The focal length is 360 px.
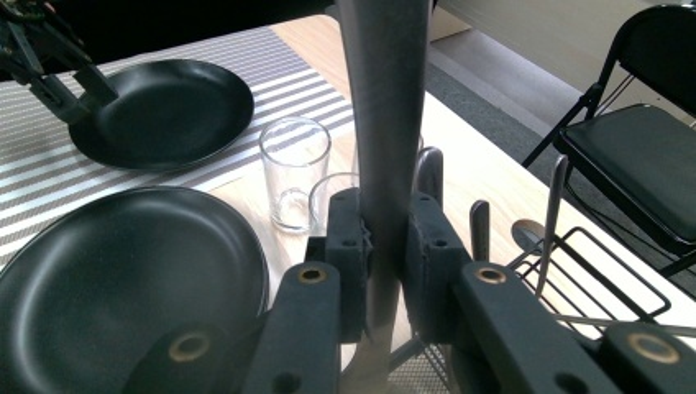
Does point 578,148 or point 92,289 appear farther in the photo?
point 578,148

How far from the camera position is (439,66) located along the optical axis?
190.1cm

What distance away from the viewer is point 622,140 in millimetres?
919

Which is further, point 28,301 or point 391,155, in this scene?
point 28,301

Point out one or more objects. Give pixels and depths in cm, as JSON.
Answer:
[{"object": "utensil", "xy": [386, 99], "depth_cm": 6.7}]

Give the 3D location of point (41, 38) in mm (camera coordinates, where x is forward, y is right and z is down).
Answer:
(342, -295, -152)

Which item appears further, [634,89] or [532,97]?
[532,97]

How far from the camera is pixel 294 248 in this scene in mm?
366

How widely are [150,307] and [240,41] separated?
18.26 inches

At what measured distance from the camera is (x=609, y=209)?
1.360 meters

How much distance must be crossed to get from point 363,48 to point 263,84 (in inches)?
19.94

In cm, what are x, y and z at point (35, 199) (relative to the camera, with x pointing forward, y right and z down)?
(37.2, -32.7, 0.3)

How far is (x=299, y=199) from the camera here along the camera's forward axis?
13.08 inches

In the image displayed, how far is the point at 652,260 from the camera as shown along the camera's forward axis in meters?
1.235

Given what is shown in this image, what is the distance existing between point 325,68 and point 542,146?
0.775 metres

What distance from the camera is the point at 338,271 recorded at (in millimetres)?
72

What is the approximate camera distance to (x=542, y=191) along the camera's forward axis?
0.455 meters

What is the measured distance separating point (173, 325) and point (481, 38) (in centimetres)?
211.0
